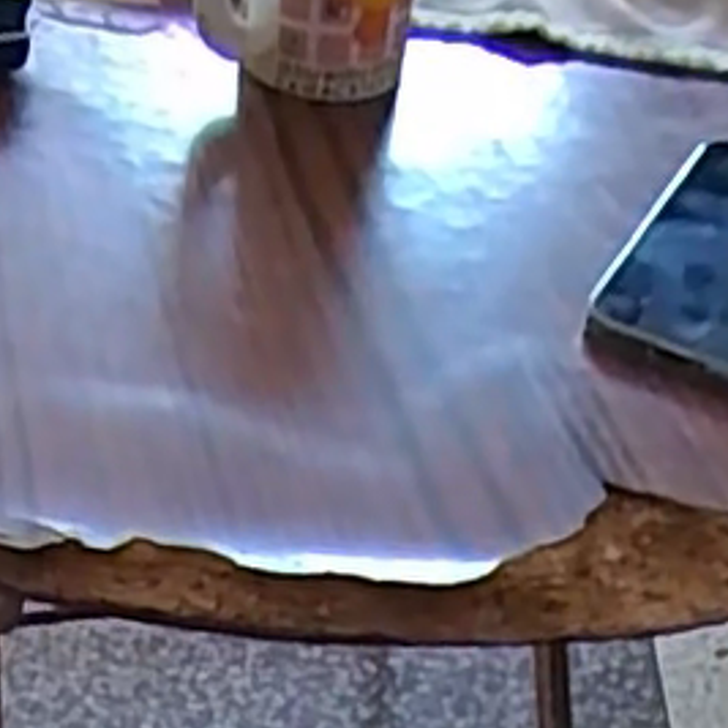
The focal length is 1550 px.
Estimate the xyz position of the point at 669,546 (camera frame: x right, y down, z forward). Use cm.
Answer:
(10.6, 6.4, 54.3)

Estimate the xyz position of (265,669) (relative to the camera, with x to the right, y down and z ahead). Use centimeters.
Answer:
(-9.3, 29.0, 145.5)

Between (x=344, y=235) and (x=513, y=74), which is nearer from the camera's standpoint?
(x=344, y=235)

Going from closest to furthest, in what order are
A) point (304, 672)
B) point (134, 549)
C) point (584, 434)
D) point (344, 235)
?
point (134, 549) < point (584, 434) < point (344, 235) < point (304, 672)

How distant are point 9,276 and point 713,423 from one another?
0.274 metres

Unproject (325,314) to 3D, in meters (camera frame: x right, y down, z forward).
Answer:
(-0.015, -0.019, 0.601)

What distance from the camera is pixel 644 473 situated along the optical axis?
55.4cm

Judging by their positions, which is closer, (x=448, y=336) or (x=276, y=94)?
(x=448, y=336)

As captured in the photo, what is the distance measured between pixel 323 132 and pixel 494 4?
0.503ft

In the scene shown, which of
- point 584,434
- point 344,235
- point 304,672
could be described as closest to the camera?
point 584,434

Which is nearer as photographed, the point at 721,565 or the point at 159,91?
the point at 721,565

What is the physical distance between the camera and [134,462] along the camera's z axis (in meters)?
0.528

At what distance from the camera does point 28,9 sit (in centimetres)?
73.2

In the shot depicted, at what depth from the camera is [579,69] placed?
2.675 feet

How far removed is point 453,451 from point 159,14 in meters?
0.336

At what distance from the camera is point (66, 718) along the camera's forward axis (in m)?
1.393

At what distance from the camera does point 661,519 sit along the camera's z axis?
54.5cm

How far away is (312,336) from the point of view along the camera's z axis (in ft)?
1.942

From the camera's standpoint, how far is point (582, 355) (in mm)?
615

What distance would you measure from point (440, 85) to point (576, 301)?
219 millimetres

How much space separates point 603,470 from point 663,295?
0.115 metres

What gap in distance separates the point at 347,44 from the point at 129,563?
13.14 inches

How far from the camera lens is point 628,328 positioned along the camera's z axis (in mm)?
625
